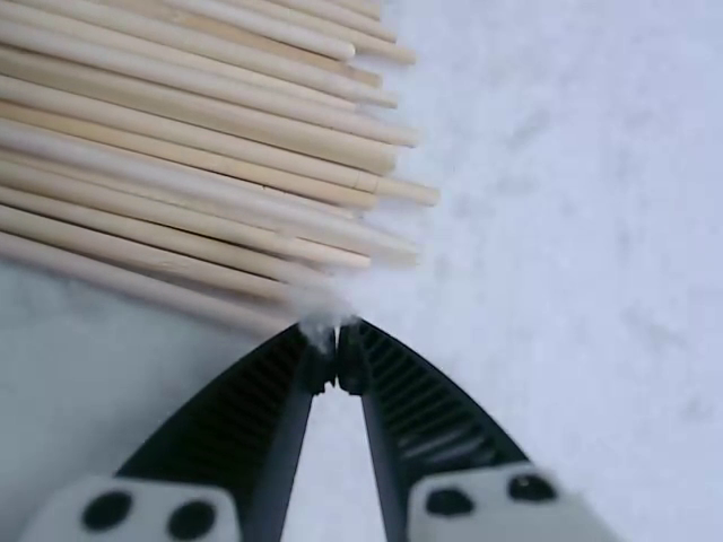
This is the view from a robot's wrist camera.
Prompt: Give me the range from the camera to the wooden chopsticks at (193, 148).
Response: Approximately 14.6 cm.

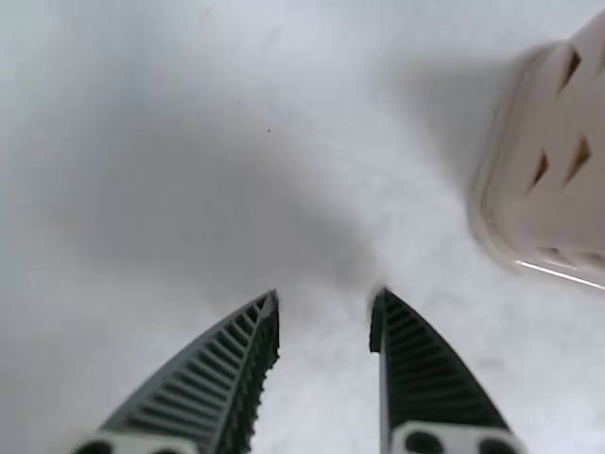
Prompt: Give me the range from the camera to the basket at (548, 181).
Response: Approximately 10.1 cm.

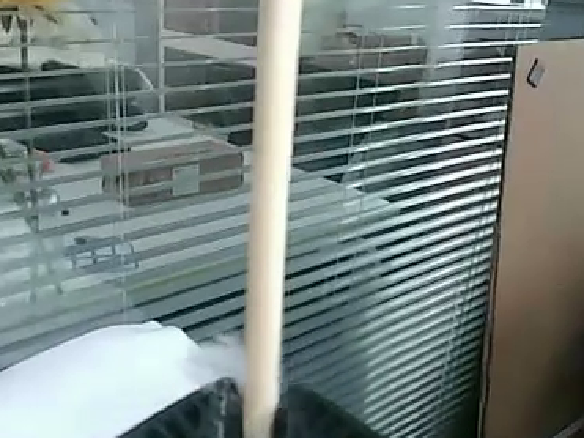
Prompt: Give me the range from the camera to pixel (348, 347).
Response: Approximately 95.4 cm.

